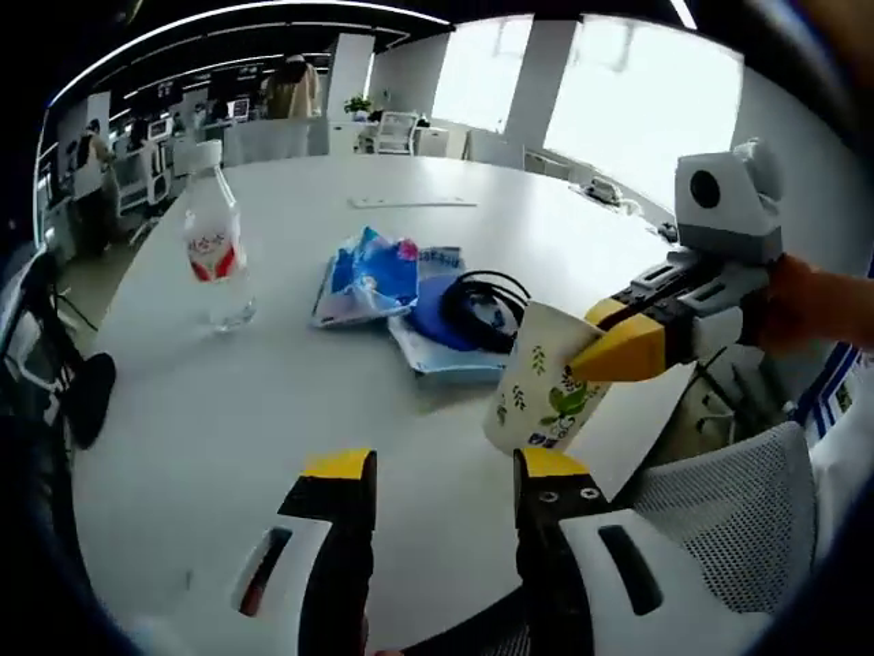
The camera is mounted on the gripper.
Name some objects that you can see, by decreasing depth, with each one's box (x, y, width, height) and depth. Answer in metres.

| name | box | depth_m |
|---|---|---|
| white office chair | [362, 112, 56, 44] | 2.724 |
| green potted plant | [344, 94, 29, 28] | 2.649 |
| white office chair | [463, 130, 61, 41] | 1.423 |
| white office chair | [224, 119, 86, 48] | 0.771 |
| coiled black cable | [440, 271, 91, 83] | 0.288 |
| blue snack package | [311, 227, 107, 100] | 0.288 |
| blue round object | [406, 275, 71, 76] | 0.274 |
| clear plastic bottle | [184, 141, 71, 191] | 0.169 |

